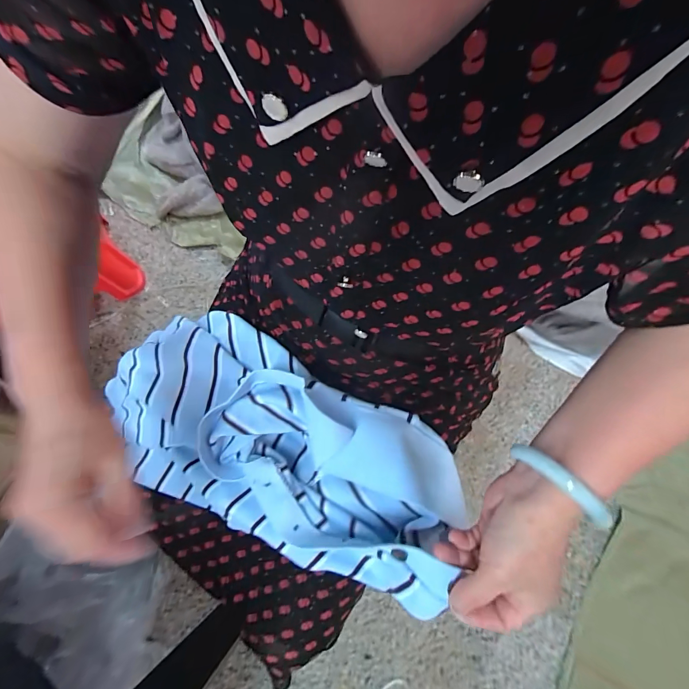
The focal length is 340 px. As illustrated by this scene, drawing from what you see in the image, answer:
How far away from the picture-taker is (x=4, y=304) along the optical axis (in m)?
0.241

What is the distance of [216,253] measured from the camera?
3.871 feet

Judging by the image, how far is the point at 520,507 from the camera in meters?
0.226

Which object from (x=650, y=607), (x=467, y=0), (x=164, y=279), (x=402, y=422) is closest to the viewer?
(x=467, y=0)

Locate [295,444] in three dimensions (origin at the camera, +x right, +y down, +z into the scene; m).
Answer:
(-0.055, 0.112, 0.385)

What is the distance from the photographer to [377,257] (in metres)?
0.206

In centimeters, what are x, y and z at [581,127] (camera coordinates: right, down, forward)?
(8.1, -7.5, 11.8)

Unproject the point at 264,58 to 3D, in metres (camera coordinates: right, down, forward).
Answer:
(-0.034, -0.121, 0.145)

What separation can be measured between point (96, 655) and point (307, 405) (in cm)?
87.0

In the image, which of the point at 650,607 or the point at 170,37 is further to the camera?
the point at 650,607

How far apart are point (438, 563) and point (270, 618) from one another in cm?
20.3

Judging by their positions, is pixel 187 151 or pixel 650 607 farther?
pixel 187 151

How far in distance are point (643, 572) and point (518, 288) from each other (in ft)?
3.557

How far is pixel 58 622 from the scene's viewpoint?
79.3cm

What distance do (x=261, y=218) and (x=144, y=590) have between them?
1000 millimetres

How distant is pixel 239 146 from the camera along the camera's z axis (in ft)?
0.620

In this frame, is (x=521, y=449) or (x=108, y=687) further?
(x=108, y=687)

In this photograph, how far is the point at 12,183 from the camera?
242 mm

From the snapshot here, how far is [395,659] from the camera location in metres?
0.791

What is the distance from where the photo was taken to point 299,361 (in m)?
0.382

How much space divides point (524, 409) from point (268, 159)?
39.69 inches

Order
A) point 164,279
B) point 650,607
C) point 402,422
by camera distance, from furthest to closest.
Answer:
point 164,279, point 650,607, point 402,422

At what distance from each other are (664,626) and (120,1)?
132.7 centimetres
